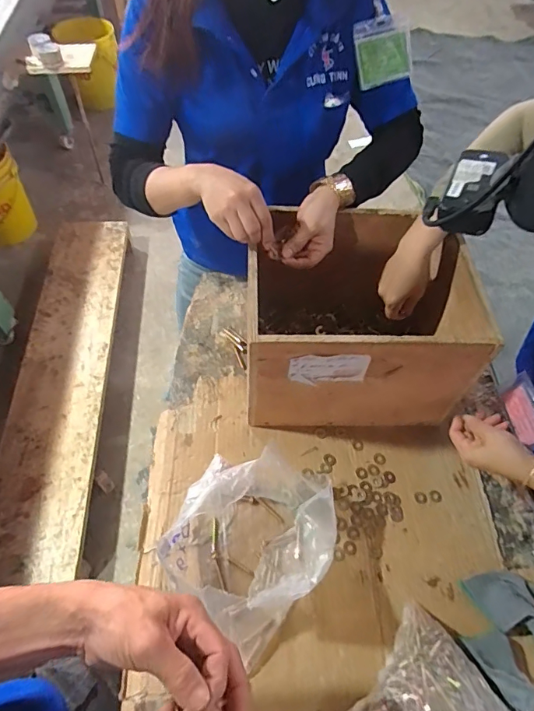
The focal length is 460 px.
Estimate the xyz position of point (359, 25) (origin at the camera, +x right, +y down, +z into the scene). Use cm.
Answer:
(13.1, -46.9, 64.8)

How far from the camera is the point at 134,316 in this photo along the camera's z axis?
1.762m

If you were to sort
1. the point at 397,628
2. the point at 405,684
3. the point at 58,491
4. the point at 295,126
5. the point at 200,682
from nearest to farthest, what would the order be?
1. the point at 200,682
2. the point at 405,684
3. the point at 397,628
4. the point at 295,126
5. the point at 58,491

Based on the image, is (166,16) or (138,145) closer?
(166,16)

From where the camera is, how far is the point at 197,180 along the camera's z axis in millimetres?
617

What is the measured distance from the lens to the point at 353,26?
647 mm

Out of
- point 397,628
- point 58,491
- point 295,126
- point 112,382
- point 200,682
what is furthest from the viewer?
point 112,382

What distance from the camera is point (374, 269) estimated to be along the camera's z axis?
781mm

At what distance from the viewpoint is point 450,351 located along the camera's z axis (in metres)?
0.578

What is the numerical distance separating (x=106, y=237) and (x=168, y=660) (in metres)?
1.715

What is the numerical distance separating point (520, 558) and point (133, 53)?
89.1 cm

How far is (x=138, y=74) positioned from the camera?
2.115 feet

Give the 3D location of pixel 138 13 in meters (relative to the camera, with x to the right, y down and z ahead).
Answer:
(-0.177, -0.470, 0.627)

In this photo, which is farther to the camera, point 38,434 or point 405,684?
point 38,434

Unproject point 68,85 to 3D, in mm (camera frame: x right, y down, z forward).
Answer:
(-875, -1190, 2009)

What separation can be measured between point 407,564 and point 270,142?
653 millimetres

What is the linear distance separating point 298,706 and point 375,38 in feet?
2.966

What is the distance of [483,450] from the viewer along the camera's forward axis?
2.015 ft

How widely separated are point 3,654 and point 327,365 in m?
0.435

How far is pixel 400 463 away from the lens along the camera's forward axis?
721mm

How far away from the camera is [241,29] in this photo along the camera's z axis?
23.96 inches

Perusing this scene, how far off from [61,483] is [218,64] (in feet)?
3.712

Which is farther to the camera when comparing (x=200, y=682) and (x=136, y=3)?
(x=136, y=3)
